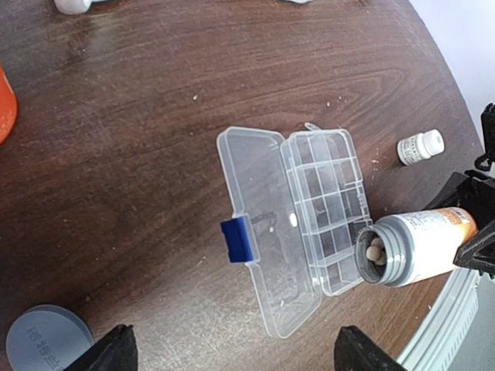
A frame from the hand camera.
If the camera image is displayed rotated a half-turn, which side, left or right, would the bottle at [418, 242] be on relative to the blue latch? left
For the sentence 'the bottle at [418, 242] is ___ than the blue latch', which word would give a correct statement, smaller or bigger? bigger
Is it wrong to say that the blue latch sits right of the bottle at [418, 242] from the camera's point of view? yes
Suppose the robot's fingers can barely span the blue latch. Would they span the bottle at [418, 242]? no
